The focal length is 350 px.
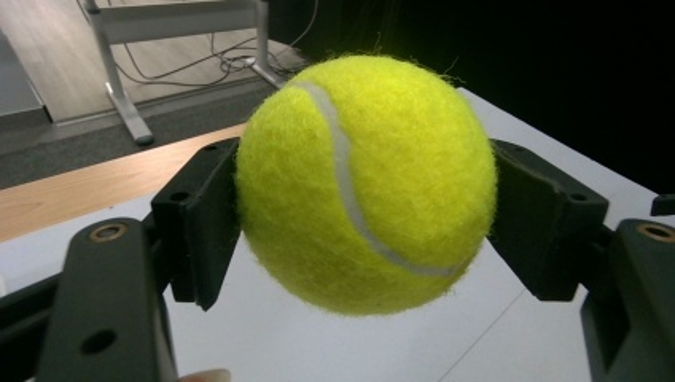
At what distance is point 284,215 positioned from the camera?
0.064m

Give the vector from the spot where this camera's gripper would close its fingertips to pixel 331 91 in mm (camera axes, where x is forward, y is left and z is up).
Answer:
(-44, 6, 14)

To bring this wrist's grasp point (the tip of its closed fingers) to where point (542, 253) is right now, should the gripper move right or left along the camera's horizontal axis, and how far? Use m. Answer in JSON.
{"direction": "right", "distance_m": 0.042}

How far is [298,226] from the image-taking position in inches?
2.50

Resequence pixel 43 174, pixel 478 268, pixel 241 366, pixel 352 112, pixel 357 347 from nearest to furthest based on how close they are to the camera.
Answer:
pixel 352 112 < pixel 241 366 < pixel 357 347 < pixel 478 268 < pixel 43 174

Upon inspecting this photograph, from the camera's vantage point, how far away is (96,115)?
1.590m

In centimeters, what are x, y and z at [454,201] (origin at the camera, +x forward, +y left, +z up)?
(6.2, -2.1, -0.2)

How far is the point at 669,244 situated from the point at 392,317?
244 millimetres

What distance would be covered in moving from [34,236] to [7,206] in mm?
89

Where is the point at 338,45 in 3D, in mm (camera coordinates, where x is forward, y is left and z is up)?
(1900, -4, 805)

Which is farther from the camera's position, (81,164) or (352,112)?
(81,164)

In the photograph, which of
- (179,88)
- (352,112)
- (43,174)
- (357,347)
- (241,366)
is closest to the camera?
(352,112)

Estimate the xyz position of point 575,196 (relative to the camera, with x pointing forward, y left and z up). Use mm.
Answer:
(74, -51, -1)

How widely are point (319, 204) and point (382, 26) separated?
1698mm

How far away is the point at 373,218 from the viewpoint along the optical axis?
6.0 cm

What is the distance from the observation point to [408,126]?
6.0cm

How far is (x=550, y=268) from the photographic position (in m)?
0.078

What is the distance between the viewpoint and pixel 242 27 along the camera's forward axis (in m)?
1.835

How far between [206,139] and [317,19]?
5.610 feet

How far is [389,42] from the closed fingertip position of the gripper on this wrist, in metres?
1.647

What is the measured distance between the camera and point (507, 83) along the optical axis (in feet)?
3.941

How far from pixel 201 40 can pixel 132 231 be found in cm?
271.1

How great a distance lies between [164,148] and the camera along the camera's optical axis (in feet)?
1.461

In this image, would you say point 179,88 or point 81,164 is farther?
point 179,88

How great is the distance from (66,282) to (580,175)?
0.592 m

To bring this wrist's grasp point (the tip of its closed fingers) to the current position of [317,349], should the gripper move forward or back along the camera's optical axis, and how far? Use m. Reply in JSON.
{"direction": "forward", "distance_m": 0.154}

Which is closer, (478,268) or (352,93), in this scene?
(352,93)
